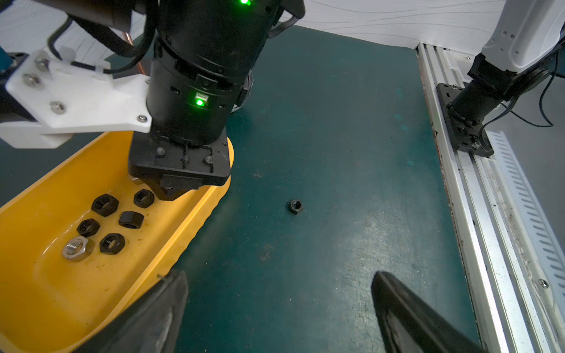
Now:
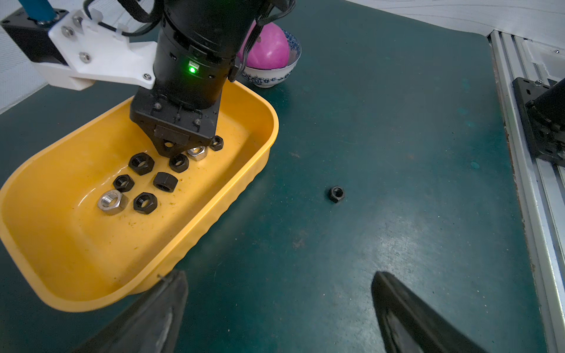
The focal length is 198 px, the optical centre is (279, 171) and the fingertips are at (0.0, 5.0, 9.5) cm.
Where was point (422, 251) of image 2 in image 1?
[372, 245]
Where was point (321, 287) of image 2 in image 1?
[287, 294]
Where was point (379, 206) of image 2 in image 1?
[333, 211]
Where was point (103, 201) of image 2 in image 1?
[68, 248]
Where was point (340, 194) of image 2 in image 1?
[299, 206]
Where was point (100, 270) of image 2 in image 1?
[70, 318]
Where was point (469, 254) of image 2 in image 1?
[409, 240]
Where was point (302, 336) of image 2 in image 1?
[273, 341]
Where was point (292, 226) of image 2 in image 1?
[258, 242]
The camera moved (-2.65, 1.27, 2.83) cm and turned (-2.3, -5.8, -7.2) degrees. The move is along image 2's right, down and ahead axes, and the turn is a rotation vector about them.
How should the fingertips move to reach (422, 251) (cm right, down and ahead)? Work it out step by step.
Same point in image 1: (372, 245)
Lens distortion: small
With the camera's turn undone = (372, 245) rotated by (2.3, 5.8, 7.2) degrees = (386, 252)
Disparity in x = 386 − 422 = -36 px
Pixels from centre = 386 − 279 = 107 px
Depth = (focal length × move right − pixels from centre × move ahead) ÷ disparity = (198 × (-2.65) − 107 × 2.83) ÷ (-36) = (-524.7 − 302.81) ÷ (-36) = -827.51 ÷ (-36) = 23.0 cm
Right of the camera ≈ 16.7 cm
Down from the camera ≈ 8.7 cm
From the fingertips = (right, down, depth) − fingertips = (16.7, 8.7, 23.0) − (0.0, 5.0, 9.5) = (16.7, 3.7, 13.5) cm
Would closing now pinch that exact spot? no
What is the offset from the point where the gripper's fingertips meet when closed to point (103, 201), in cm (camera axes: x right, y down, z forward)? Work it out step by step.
Same point in image 1: (68, 248)
Lens distortion: small
With the camera's turn undone = (68, 248) rotated by (2.3, 5.8, 7.2) degrees = (102, 209)
Disparity in y = 209 − 201 = 8 px, too small to triangulate
Depth by eye ≈ 22.2 cm
Right of the camera ≈ -19.8 cm
Down from the camera ≈ 3.1 cm
From the fingertips = (right, down, depth) − fingertips = (-19.8, 3.1, 22.2) − (0.0, 5.0, 9.5) = (-19.8, -1.9, 12.7) cm
Would closing now pinch that exact spot? no
